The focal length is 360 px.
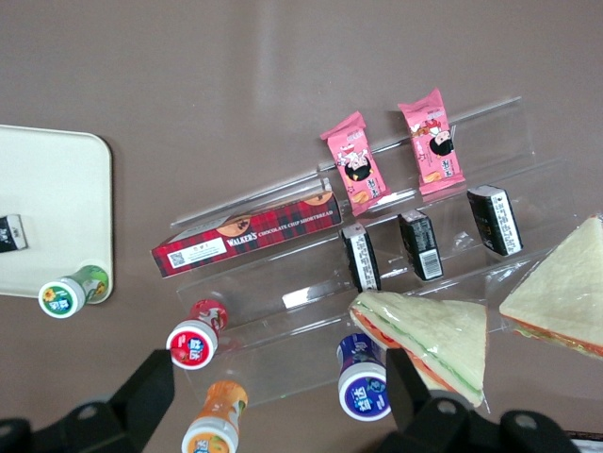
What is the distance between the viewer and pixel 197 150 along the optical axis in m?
0.536

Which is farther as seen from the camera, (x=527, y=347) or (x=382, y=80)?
(x=527, y=347)

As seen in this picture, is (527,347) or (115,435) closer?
(115,435)

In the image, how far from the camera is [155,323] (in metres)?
0.592

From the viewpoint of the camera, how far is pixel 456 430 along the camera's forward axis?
0.283 ft

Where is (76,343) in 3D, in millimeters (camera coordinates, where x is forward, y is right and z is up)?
(604, -384, -196)

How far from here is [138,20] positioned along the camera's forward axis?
0.503 metres

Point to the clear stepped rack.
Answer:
(490, 269)

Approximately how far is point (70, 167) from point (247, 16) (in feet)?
1.126

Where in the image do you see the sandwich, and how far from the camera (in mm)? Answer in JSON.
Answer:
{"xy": [429, 334], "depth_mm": 351}

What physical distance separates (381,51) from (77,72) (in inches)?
17.10

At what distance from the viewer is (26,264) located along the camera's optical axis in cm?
57.6

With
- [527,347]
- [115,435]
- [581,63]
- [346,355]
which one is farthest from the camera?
[527,347]

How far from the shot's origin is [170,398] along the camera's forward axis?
13.3 centimetres

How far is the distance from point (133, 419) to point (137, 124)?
512mm

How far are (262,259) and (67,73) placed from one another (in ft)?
1.280

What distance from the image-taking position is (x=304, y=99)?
0.517m

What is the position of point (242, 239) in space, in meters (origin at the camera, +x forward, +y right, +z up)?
(0.446, -0.077, -0.015)

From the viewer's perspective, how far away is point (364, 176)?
1.541 ft
